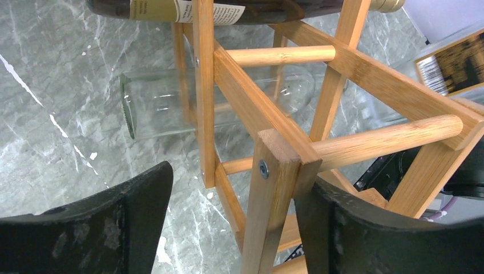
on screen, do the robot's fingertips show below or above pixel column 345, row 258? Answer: The robot's fingertips appear above pixel column 345, row 258 in the camera image.
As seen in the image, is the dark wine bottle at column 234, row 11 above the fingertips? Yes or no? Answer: Yes.
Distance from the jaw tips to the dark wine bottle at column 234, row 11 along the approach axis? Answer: Estimated 10.9 cm.
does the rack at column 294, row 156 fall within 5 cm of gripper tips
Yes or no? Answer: no
